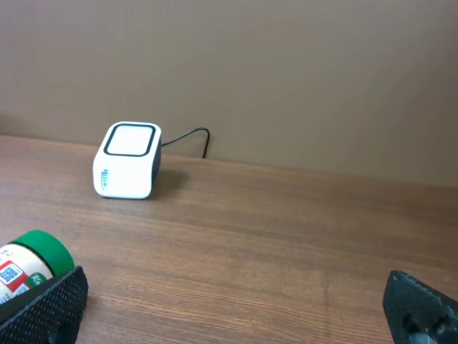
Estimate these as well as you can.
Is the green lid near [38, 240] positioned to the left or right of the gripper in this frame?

I'd say left.

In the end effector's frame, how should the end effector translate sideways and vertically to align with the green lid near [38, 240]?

You'd move 0.185 m to the left and 0.107 m down.

